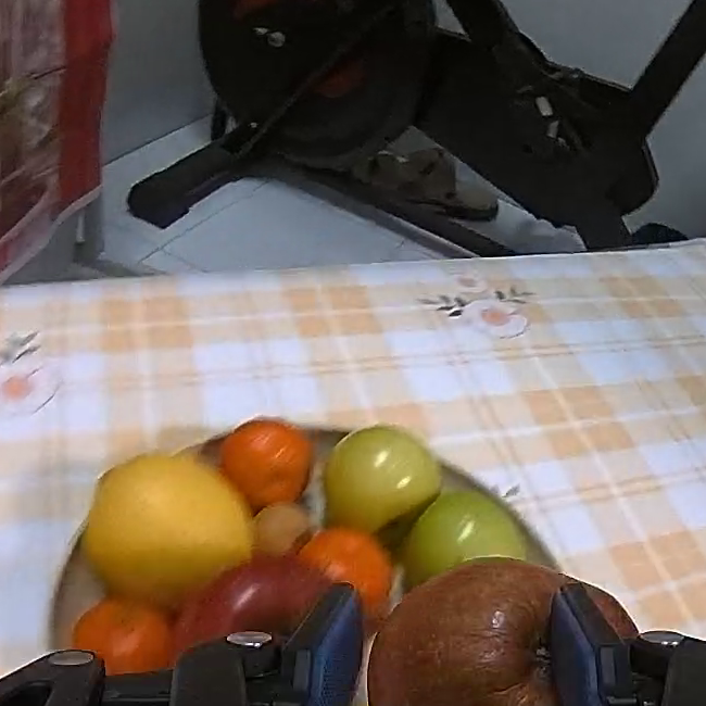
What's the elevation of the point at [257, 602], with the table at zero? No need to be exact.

6 centimetres.

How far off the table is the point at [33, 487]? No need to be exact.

0 centimetres.

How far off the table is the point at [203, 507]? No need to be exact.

5 centimetres.

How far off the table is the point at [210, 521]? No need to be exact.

5 centimetres.

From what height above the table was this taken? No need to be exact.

27 centimetres.

